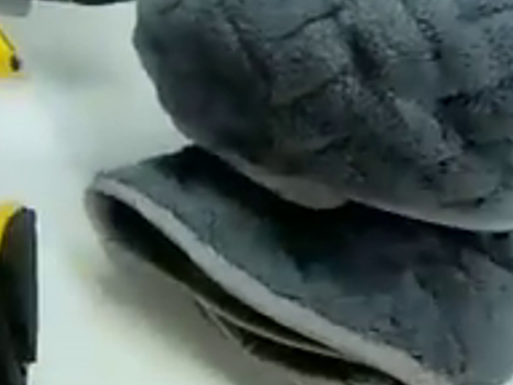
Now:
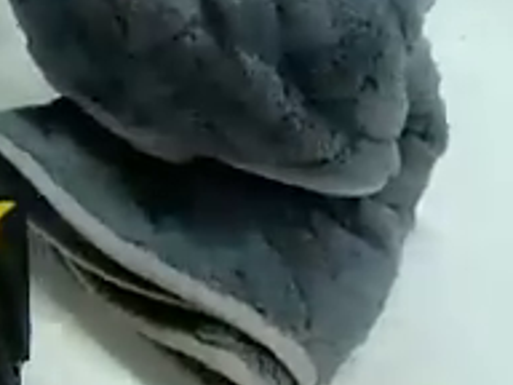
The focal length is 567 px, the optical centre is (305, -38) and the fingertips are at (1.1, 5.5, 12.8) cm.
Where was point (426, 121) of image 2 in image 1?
out of view
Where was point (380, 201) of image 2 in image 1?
out of view
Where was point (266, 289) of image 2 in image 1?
[422, 335]
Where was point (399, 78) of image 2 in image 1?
out of view
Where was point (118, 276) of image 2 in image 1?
[266, 329]
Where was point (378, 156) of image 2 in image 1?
out of view
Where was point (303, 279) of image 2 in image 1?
[458, 322]
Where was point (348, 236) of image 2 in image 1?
[497, 270]
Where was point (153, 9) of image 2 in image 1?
[299, 58]
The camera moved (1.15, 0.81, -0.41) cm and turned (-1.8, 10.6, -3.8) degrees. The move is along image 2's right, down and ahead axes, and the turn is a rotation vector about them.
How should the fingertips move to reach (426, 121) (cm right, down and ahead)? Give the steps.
Same point in image 1: out of view, so can't triangulate
Depth by eye ≈ 21.0 cm
Right of the camera ≈ 4.7 cm
Down from the camera ≈ 6.2 cm
Offset = (right, down, depth) − fingertips = (4.7, 6.2, 21.0) − (1.1, 5.5, 12.8) = (3.6, 0.7, 8.2) cm
If I closed now, would that point be between the fingertips? no
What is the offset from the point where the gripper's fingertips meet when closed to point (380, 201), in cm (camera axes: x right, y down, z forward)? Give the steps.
Same point in image 1: out of view, so can't triangulate
Depth by eye ≈ 19.1 cm
Right of the camera ≈ 2.7 cm
Down from the camera ≈ 8.7 cm
Offset = (right, down, depth) − fingertips = (2.7, 8.7, 19.1) − (1.1, 5.5, 12.8) = (1.6, 3.2, 6.3) cm
If I closed now, would that point be between the fingertips? no
